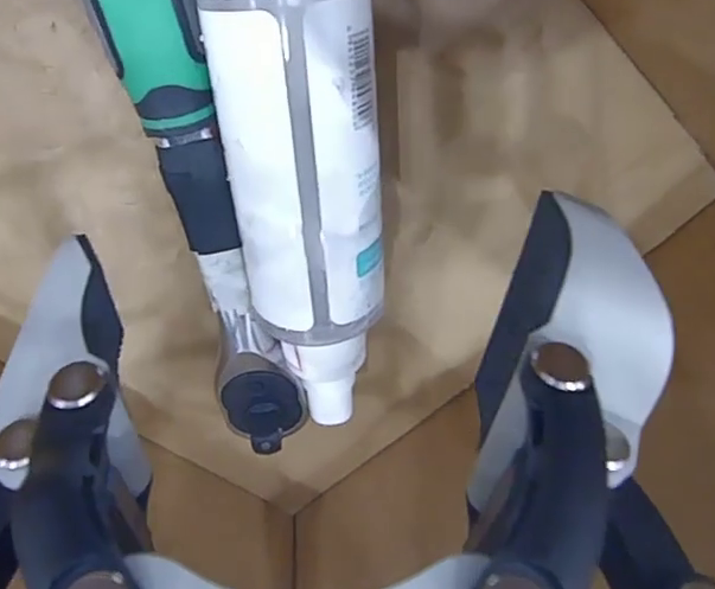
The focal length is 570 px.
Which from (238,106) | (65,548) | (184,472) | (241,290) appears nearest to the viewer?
(65,548)

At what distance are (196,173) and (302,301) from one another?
1.73 inches

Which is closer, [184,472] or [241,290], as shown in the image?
[241,290]

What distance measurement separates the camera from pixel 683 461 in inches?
6.29

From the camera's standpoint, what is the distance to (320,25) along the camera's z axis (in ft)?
0.38

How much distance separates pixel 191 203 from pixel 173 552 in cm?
13.7

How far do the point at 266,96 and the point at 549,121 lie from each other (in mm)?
91

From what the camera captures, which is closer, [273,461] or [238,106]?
[238,106]

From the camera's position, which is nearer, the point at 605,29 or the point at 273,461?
the point at 605,29

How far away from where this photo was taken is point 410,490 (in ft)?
0.74

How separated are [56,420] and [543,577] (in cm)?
6.6

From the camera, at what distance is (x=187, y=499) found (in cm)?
23.9

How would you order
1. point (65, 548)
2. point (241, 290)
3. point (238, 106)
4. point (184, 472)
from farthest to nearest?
point (184, 472)
point (241, 290)
point (238, 106)
point (65, 548)

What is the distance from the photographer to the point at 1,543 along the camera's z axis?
0.09 meters

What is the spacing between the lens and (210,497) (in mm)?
247

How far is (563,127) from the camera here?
0.17 meters

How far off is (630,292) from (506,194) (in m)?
0.10

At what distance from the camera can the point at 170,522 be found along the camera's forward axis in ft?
0.75

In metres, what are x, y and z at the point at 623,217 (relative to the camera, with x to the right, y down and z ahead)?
(0.087, -0.024, 0.191)

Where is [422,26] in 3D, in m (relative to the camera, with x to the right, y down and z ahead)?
(0.018, -0.071, 0.149)

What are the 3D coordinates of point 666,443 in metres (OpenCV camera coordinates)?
(0.083, 0.041, 0.165)

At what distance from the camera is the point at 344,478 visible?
259 mm

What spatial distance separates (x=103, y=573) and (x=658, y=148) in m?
0.18
